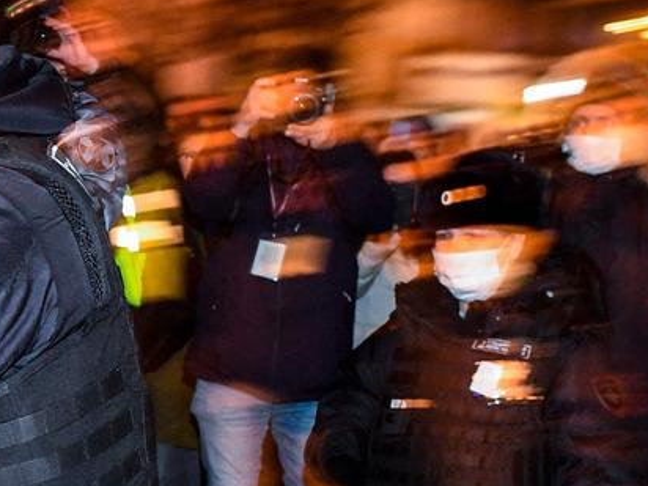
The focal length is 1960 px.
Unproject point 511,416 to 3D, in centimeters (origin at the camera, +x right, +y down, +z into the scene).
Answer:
(41, 39, 442)

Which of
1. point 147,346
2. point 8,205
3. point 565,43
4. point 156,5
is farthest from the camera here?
point 565,43

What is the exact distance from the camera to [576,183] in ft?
18.3

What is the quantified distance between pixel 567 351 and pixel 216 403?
6.73ft

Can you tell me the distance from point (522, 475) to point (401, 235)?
112 inches

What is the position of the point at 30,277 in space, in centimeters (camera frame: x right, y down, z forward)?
(-37, 4, 249)

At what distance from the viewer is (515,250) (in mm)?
4479

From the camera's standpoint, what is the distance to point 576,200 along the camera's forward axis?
5550mm

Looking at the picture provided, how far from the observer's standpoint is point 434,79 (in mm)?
9268

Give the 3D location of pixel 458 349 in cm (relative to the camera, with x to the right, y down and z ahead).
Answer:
(30, 24, 443)

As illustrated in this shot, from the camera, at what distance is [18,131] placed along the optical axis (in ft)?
8.55

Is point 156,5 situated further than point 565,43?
No

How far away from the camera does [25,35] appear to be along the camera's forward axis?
2992 mm

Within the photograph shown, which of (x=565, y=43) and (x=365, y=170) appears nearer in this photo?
(x=365, y=170)

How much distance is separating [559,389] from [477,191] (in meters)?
0.48

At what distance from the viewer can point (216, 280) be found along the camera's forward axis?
252 inches

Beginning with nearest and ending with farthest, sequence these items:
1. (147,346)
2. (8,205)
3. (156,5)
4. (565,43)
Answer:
(8,205) → (147,346) → (156,5) → (565,43)

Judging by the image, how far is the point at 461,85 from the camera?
10781 mm

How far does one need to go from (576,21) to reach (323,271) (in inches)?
767

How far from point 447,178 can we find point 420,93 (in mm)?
4092

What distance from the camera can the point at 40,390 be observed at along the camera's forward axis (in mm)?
2552

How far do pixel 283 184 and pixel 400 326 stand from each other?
74.2 inches

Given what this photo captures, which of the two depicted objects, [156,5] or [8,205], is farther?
[156,5]
